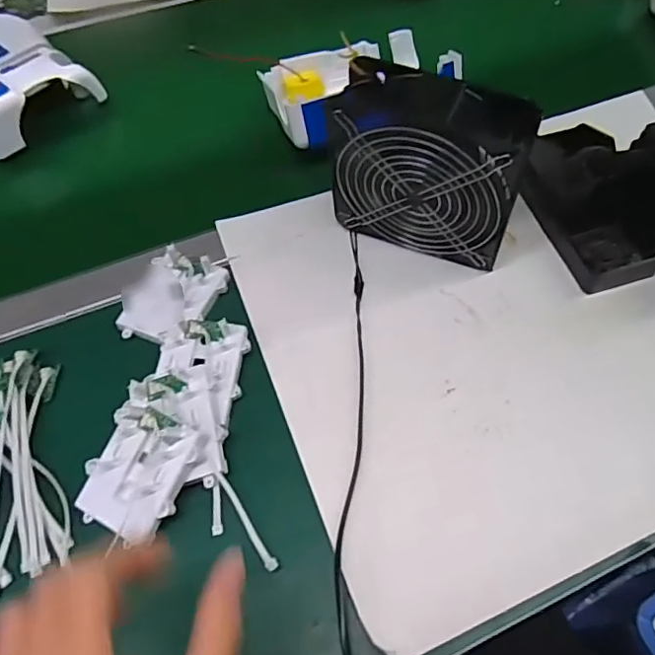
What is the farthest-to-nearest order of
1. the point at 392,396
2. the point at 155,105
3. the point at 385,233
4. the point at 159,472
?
the point at 155,105 → the point at 385,233 → the point at 392,396 → the point at 159,472

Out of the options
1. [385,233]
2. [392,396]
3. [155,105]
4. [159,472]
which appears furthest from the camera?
[155,105]

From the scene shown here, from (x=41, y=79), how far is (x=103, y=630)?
1.768ft

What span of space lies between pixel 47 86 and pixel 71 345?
301 mm

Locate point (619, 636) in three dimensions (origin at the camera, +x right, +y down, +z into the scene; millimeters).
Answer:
(317, 335, 582)

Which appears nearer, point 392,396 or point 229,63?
point 392,396

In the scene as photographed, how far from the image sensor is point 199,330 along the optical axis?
44.3 cm

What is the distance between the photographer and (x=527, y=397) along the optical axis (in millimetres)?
414

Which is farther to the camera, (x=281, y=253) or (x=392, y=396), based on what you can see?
(x=281, y=253)

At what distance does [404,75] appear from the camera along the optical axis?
15.72 inches

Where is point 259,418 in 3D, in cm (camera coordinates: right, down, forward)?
(-5.0, 6.8, 42.7)

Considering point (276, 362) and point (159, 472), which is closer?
point (159, 472)

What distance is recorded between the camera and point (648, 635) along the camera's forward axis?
47.2cm

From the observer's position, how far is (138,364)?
465mm

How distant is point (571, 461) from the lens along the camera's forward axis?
0.384m

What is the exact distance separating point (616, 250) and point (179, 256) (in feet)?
1.254

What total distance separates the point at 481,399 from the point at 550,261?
15.5 cm

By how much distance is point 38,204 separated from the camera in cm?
62.8

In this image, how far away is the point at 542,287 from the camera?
46.8 centimetres

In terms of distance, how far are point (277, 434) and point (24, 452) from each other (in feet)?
0.591

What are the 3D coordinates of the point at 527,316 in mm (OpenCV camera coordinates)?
(171, -10, 456)

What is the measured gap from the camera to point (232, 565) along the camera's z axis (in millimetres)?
260

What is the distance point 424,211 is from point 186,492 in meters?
0.275
